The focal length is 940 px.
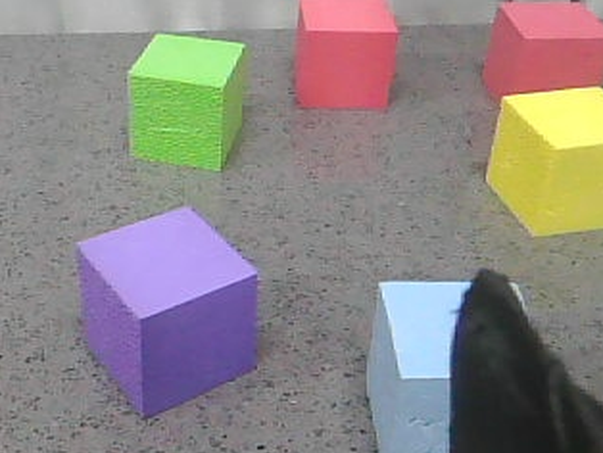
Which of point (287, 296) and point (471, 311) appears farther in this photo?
point (287, 296)

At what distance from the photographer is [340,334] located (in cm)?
47.0

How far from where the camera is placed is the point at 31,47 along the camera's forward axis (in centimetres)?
70.6

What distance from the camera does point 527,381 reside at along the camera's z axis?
4.04 inches

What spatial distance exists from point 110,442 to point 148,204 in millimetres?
179

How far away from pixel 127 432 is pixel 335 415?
3.62 inches

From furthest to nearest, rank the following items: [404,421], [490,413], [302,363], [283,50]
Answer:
[283,50]
[302,363]
[404,421]
[490,413]

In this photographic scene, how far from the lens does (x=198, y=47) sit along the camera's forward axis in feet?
1.921

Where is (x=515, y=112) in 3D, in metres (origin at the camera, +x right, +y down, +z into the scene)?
(0.120, -0.065, 0.546)

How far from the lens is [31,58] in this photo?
0.691 metres

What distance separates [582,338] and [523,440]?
0.398m

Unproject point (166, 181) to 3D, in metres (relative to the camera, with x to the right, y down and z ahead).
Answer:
(-0.083, -0.027, 0.569)

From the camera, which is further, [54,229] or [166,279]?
[54,229]

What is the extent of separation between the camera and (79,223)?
52.7 centimetres

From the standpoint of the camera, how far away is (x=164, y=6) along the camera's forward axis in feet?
2.419

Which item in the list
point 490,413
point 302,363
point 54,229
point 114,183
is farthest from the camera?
point 114,183

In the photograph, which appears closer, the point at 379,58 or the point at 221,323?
the point at 221,323

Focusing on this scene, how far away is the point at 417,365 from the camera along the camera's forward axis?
1.218 feet

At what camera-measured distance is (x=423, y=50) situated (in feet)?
2.435

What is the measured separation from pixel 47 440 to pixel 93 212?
0.170 m

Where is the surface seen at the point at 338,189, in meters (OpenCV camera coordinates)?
(0.023, -0.023, 0.574)

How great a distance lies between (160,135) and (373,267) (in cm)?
15.9

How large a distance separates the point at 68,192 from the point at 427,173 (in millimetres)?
221
